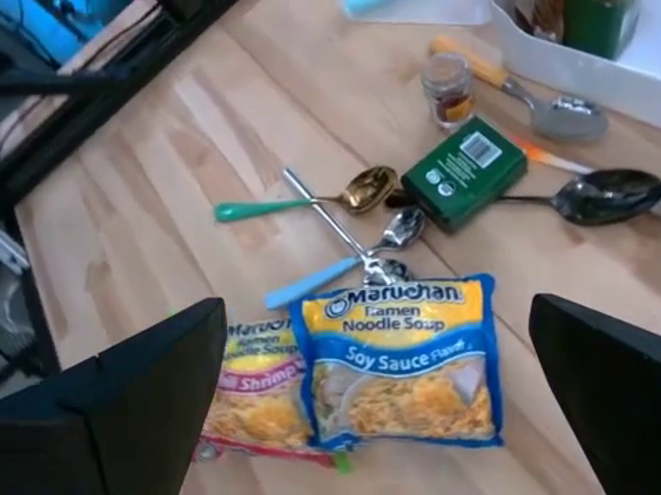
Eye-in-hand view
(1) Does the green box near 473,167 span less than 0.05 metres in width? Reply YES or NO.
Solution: NO.
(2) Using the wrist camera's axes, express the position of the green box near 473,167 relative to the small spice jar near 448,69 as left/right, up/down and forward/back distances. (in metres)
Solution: Right: 0.016 metres, down: 0.081 metres, back: 0.013 metres.
